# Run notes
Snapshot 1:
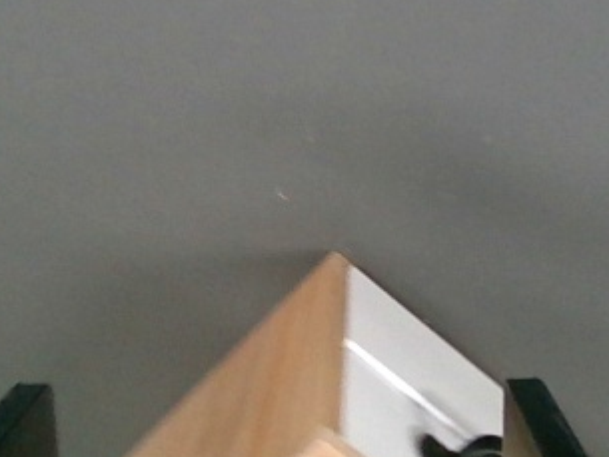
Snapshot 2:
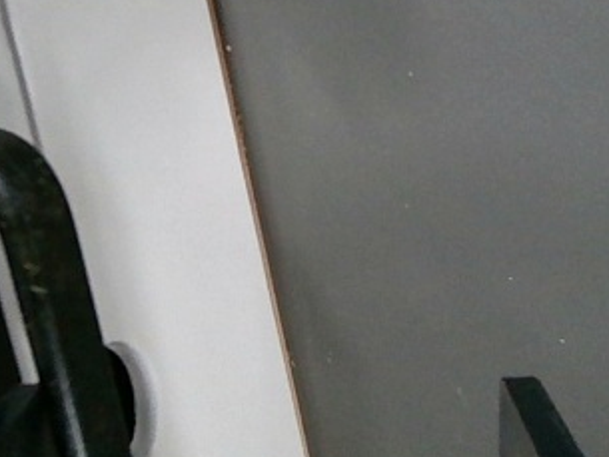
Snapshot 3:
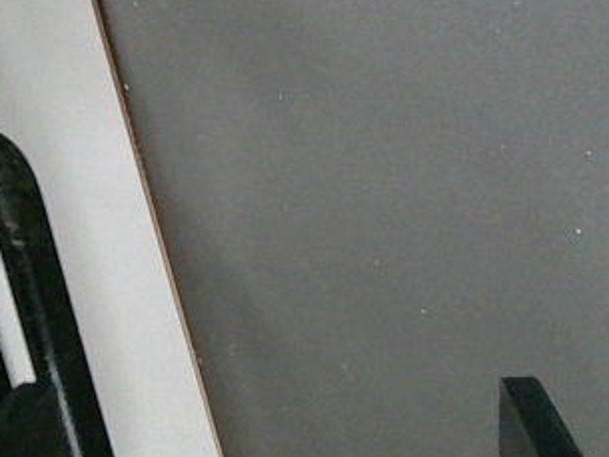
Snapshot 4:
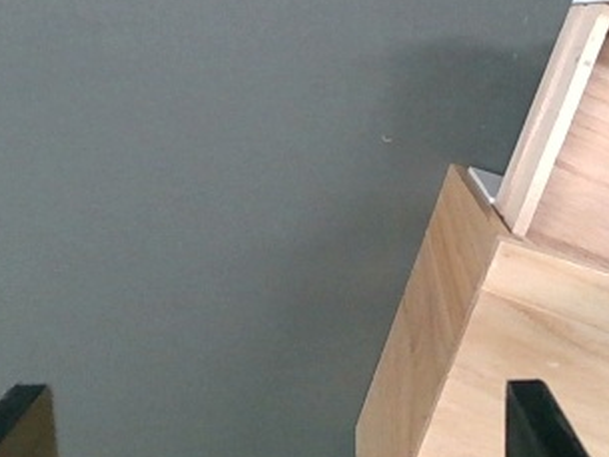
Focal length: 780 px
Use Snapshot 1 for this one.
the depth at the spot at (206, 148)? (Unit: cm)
54.0
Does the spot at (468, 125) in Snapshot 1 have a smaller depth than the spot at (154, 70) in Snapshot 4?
yes
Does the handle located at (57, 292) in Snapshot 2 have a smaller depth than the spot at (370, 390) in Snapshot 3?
yes
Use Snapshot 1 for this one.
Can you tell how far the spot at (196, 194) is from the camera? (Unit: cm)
55.4
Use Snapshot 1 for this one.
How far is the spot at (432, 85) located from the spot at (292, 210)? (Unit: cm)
13.2
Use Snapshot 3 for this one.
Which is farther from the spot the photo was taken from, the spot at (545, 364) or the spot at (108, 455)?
spot at (545, 364)
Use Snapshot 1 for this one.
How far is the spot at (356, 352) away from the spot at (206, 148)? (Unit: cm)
18.1
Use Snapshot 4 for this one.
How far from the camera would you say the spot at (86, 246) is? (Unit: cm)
68.1
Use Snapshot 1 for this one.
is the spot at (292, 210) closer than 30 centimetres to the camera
no
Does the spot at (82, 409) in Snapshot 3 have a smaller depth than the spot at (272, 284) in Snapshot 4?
yes
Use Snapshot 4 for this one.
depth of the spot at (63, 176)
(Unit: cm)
66.3
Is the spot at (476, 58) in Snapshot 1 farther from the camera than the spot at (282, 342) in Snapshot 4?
no
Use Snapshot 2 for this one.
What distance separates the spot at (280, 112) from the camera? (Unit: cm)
29.0
